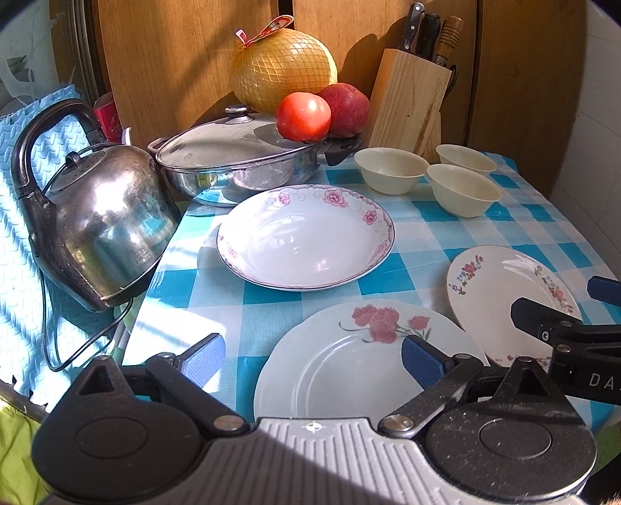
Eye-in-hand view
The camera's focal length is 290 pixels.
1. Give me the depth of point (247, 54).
About 0.310 m
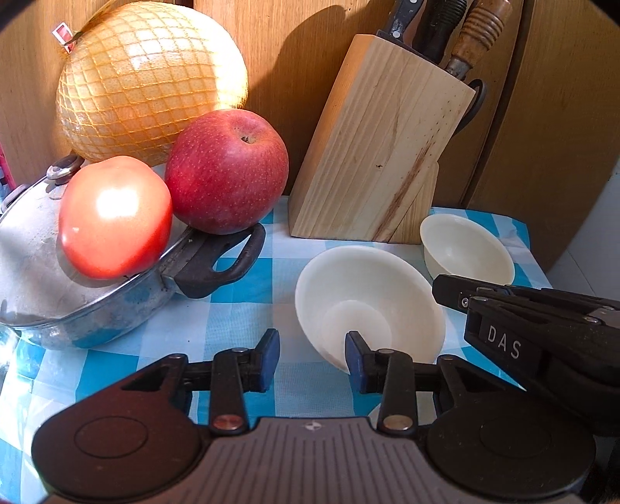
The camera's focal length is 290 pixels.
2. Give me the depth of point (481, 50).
About 0.161 m
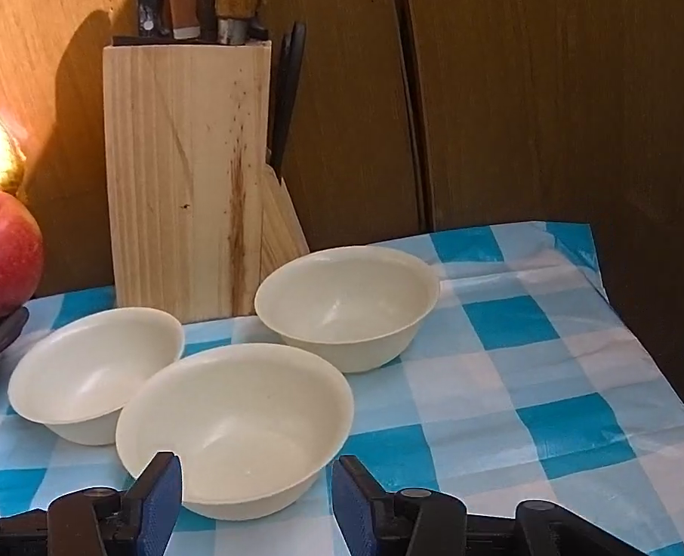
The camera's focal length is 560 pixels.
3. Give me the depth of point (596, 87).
About 0.433 m
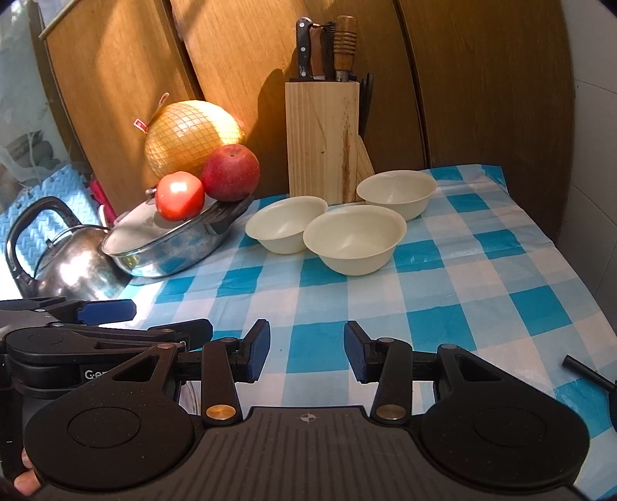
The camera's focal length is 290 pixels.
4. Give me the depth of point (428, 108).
About 0.417 m
